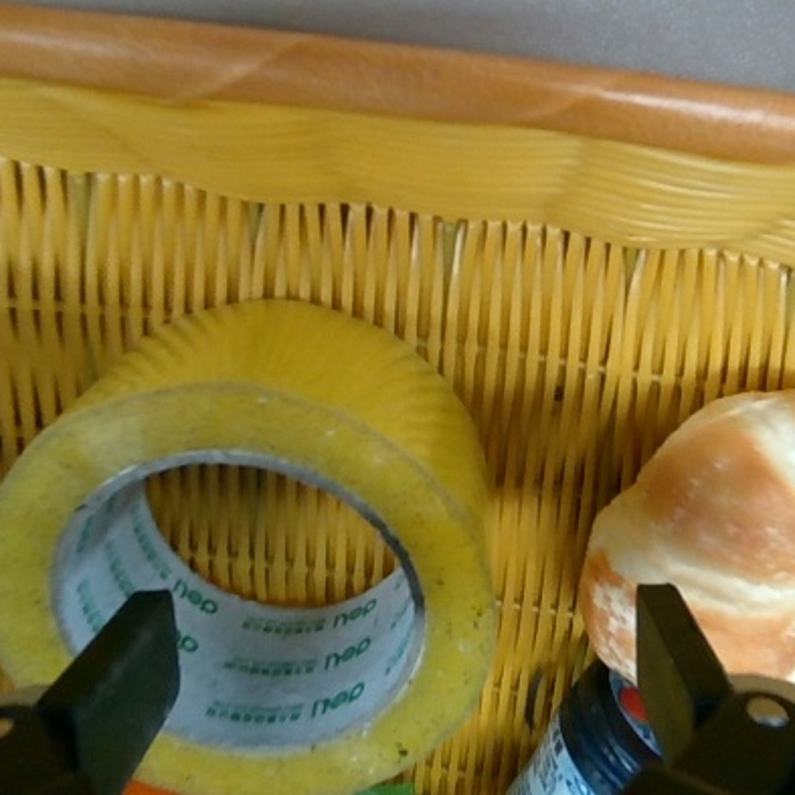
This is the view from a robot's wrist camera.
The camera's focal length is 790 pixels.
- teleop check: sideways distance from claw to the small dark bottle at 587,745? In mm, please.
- Right by 45mm
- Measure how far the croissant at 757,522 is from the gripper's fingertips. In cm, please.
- About 7.7cm
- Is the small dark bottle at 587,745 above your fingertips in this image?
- No
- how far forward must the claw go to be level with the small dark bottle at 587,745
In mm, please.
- About 34mm
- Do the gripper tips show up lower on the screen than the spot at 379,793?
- No
